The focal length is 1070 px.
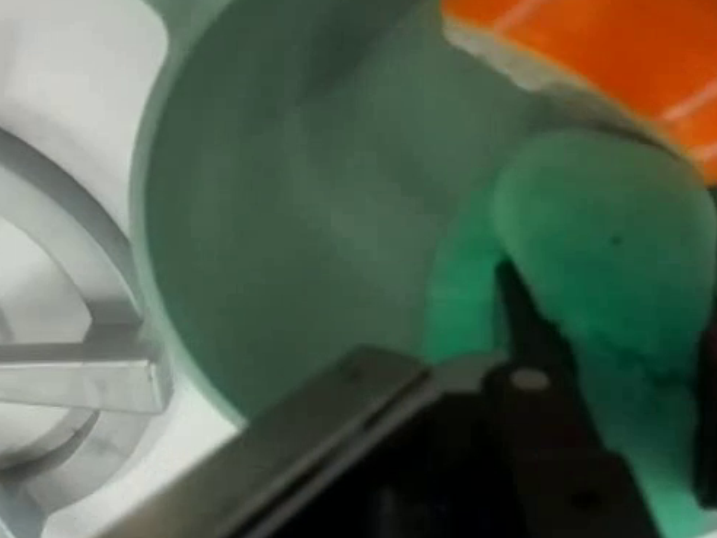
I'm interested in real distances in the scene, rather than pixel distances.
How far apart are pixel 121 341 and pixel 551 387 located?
156 mm

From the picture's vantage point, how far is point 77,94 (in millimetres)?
242

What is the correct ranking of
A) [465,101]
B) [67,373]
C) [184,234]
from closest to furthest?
[184,234]
[465,101]
[67,373]

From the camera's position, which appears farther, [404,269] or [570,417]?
[404,269]

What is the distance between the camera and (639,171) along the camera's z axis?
16.3cm

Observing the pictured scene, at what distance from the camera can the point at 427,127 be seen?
0.736 ft

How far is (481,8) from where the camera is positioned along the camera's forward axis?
16.1 cm

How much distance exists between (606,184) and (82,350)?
0.475 feet

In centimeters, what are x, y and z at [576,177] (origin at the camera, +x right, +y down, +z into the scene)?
(3.4, -1.4, 16.3)

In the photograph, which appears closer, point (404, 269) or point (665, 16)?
point (665, 16)

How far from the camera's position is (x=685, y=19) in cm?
15.5

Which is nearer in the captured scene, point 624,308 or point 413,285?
point 624,308

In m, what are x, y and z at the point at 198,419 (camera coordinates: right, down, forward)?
(-0.042, 0.040, 0.291)

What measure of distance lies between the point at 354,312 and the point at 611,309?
0.267ft

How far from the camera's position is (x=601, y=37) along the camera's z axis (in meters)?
0.157

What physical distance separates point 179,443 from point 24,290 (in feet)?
0.202

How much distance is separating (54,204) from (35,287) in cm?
2.6

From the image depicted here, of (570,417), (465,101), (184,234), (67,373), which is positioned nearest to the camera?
(570,417)

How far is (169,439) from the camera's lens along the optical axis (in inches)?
11.61

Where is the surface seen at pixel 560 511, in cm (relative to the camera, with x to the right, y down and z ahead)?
(1.8, 2.1, 9.3)

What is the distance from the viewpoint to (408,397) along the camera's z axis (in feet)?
0.402

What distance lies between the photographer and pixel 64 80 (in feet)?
0.788

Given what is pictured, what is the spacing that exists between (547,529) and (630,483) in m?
0.011
